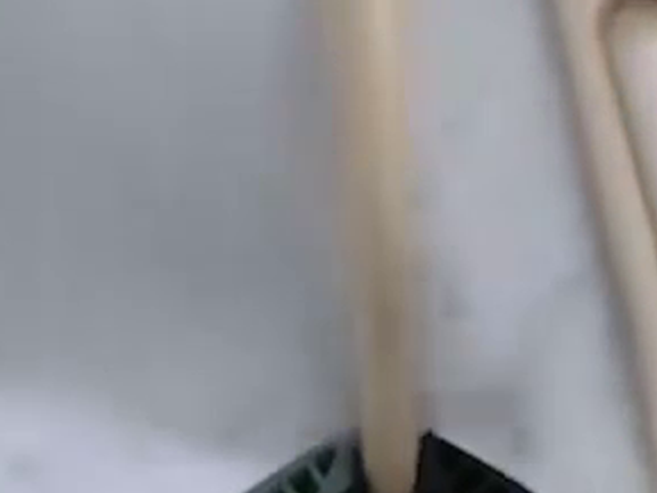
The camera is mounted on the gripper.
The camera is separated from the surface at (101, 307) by twelve centimetres.
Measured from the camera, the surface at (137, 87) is ten centimetres away.
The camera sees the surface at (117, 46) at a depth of ten centimetres.
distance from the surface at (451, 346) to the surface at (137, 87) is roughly four centimetres
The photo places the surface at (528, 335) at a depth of eleven centimetres.
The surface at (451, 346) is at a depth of twelve centimetres.
